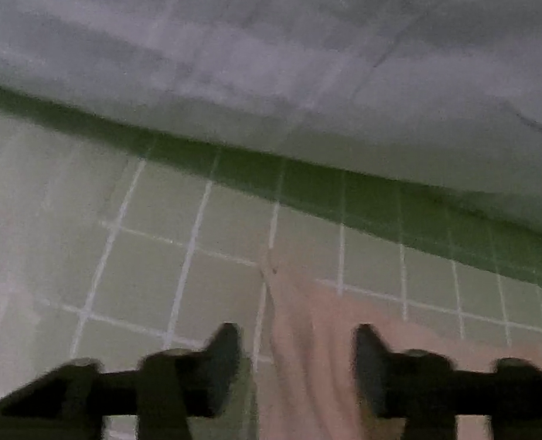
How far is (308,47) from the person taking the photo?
6.85 inches

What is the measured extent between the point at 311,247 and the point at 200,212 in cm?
6.5

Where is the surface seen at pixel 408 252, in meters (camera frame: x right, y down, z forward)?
(0.085, 0.020, 0.260)

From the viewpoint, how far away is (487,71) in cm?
15.7

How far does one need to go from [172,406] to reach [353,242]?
191mm

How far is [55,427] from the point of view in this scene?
63mm

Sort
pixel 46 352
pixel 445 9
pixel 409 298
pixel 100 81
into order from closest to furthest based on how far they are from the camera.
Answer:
pixel 445 9 < pixel 46 352 < pixel 100 81 < pixel 409 298

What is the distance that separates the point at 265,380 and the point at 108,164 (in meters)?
0.148

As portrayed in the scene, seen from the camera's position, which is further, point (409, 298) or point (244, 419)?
point (409, 298)

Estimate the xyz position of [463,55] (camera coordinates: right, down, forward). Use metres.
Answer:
(0.079, -0.068, 0.157)

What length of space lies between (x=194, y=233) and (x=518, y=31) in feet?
0.606

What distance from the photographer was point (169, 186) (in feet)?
0.793

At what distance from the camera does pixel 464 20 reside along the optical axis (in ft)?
0.486

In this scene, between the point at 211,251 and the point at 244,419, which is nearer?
the point at 244,419

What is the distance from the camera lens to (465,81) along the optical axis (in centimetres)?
16.3

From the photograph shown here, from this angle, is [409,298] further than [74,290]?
Yes

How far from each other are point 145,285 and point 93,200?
0.058 m

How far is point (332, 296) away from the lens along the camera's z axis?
229 mm

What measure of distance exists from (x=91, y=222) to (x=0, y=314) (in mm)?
69

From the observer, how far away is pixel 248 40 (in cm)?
17.7

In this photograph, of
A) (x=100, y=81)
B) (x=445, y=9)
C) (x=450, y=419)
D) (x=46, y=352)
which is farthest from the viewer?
(x=100, y=81)

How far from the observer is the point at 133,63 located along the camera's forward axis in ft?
0.630

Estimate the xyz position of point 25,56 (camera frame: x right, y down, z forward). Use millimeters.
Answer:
(-133, -86, 194)
